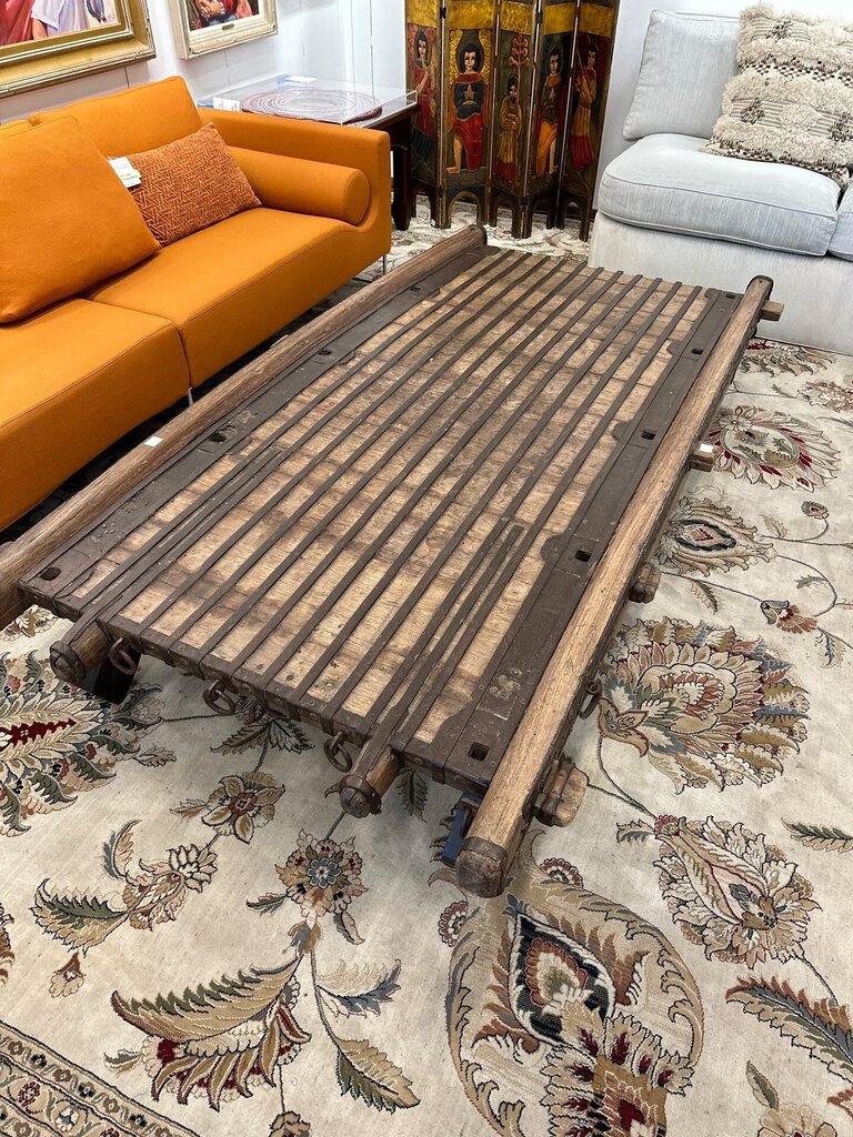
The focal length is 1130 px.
the wooden peg @ 562,794 camera distance:
2.0 metres
farther one between the round woven placemat @ 314,103 and the textured orange throw pillow @ 190,185:
the round woven placemat
camera depth of the orange seat cushion @ 240,282:
3.0 metres
camera depth of the white sofa cushion @ 719,195:
3.3 metres
shallower of the spot at pixel 408,527 and the spot at pixel 831,180:
the spot at pixel 408,527
